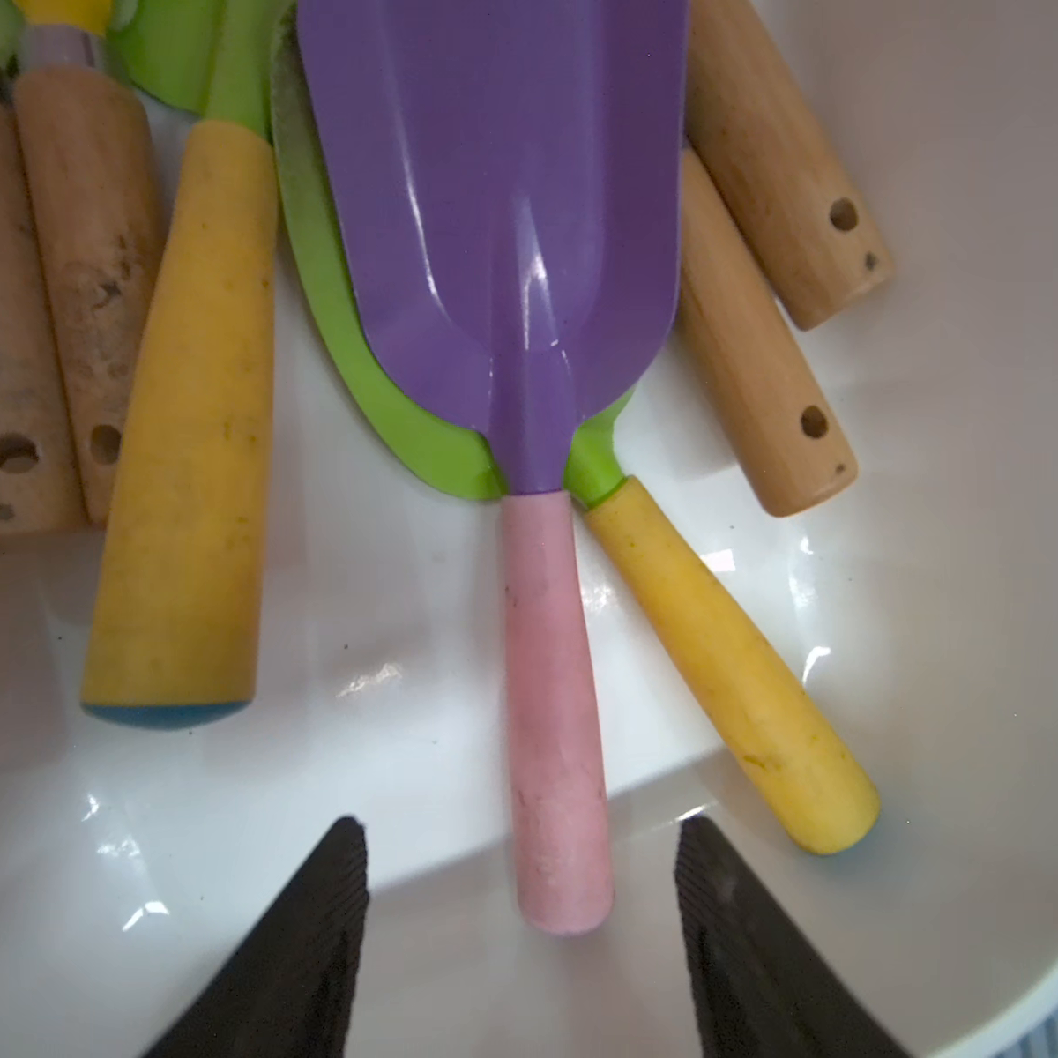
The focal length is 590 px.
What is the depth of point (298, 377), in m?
0.14
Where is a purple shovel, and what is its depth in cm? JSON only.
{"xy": [495, 112], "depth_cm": 11.4}
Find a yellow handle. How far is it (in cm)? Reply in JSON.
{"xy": [790, 751], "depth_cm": 14.0}
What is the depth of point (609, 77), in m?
0.11
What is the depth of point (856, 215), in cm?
12.0
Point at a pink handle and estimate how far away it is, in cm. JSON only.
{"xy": [560, 824], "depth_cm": 13.7}
